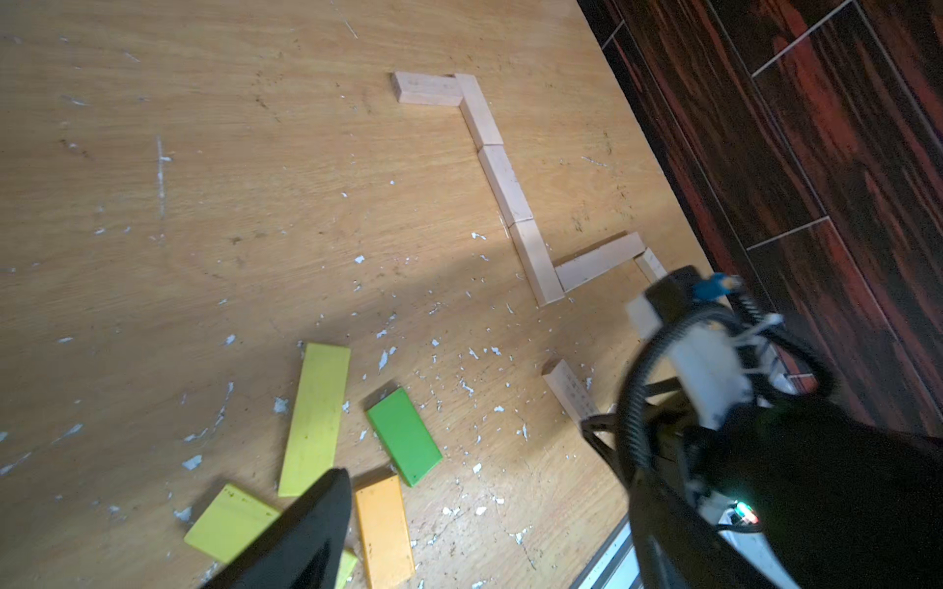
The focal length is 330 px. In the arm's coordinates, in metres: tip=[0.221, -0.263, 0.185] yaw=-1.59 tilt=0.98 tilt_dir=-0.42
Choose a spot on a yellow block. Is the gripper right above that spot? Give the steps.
Yellow block: pixel (316, 415)
Going straight down, the gripper lands at: (360, 462)
Gap right in the picture ~ -0.035 m
Gap up in the picture ~ 0.027 m
Picture right, in the arm's axes = (cos(yaw), sin(yaw)) = (cos(-1.59), sin(-1.59)) = (-0.019, -1.000)
Picture up, in the arm's axes = (-sin(yaw), cos(yaw)) = (1.000, -0.019)
Move = gap right * picture right + gap up * picture up = -0.035 * (-0.019, -1.000) + 0.027 * (1.000, -0.019) = (0.028, 0.034) m
New position = tip + move = (0.221, -0.263) + (0.028, 0.034) = (0.249, -0.229) m
Length of the move = sqrt(0.028**2 + 0.034**2) = 0.044 m
Lined up (within 0.02 m)? 0.044 >= 0.02, so no
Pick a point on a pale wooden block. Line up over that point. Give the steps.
Pale wooden block: pixel (525, 234)
Going straight down, the gripper lands at: (360, 462)
Gap right in the picture ~ 0.142 m
Gap up in the picture ~ 0.210 m
Picture right, in the arm's axes = (cos(yaw), sin(yaw)) = (cos(-1.59), sin(-1.59)) = (-0.019, -1.000)
Picture up, in the arm's axes = (-sin(yaw), cos(yaw)) = (1.000, -0.019)
Move = gap right * picture right + gap up * picture up = 0.142 * (-0.019, -1.000) + 0.210 * (1.000, -0.019) = (0.207, -0.146) m
New position = tip + move = (0.221, -0.263) + (0.207, -0.146) = (0.428, -0.409) m
Length of the move = sqrt(0.207**2 + (-0.146)**2) = 0.253 m
Lined up already (within 0.02 m)? 0.253 >= 0.02, so no
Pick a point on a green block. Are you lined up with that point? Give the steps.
Green block: pixel (398, 424)
Going straight down, the gripper lands at: (360, 462)
Gap right in the picture ~ 0.021 m
Gap up in the picture ~ 0.024 m
Picture right, in the arm's axes = (cos(yaw), sin(yaw)) = (cos(-1.59), sin(-1.59)) = (-0.019, -1.000)
Picture up, in the arm's axes = (-sin(yaw), cos(yaw)) = (1.000, -0.019)
Move = gap right * picture right + gap up * picture up = 0.021 * (-0.019, -1.000) + 0.024 * (1.000, -0.019) = (0.024, -0.021) m
New position = tip + move = (0.221, -0.263) + (0.024, -0.021) = (0.245, -0.284) m
Length of the move = sqrt(0.024**2 + (-0.021)**2) = 0.032 m
Lined up (within 0.02 m)? 0.032 >= 0.02, so no
